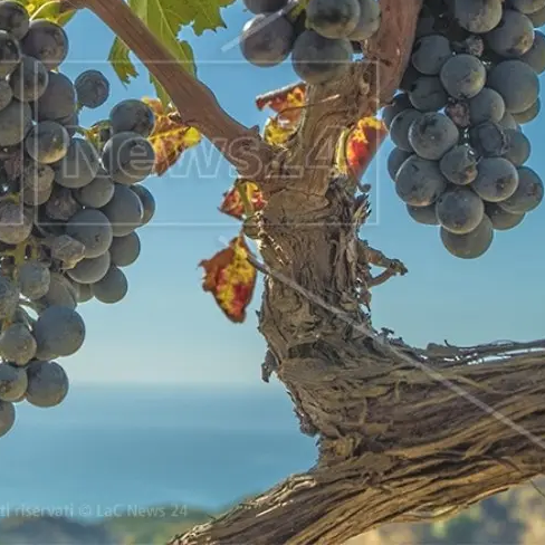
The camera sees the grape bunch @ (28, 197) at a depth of 57 cm.
